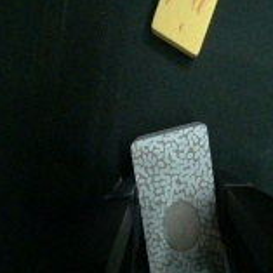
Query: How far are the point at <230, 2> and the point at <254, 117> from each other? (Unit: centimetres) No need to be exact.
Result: 5cm.
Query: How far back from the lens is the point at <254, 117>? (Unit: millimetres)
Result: 135mm.
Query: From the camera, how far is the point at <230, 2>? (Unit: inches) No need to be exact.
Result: 5in.
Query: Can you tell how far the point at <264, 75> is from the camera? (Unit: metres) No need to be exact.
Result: 0.13m.
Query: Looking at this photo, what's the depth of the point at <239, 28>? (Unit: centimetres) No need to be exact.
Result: 13cm.
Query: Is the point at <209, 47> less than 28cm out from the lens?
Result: Yes.
